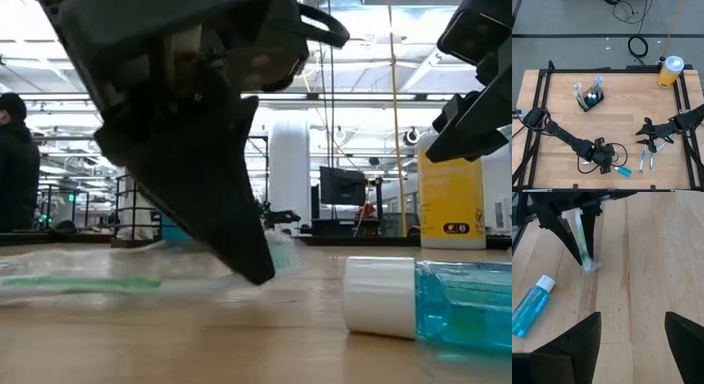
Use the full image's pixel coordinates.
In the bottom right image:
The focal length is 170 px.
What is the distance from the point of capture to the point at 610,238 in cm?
30.0

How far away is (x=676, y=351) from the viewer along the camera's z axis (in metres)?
0.088

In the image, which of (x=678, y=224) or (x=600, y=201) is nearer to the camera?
(x=600, y=201)

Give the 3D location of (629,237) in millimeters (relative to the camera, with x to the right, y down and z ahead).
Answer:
(37, -85, 289)

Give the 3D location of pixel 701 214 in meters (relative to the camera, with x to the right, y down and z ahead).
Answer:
(0.154, -0.121, 0.275)

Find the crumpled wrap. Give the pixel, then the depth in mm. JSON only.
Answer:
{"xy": [589, 264], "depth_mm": 264}

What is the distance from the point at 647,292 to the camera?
22.4cm

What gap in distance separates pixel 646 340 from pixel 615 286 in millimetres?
86

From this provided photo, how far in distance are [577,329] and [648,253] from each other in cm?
20.9

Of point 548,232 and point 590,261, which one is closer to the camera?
point 590,261

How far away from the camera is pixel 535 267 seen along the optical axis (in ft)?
1.014

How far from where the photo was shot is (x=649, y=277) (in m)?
0.235

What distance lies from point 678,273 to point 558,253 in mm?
210

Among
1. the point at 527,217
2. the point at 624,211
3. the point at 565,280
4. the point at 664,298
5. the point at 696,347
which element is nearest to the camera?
the point at 696,347

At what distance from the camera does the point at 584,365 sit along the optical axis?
0.231 feet

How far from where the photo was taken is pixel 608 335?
20.6cm

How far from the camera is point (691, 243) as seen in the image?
24.7 cm
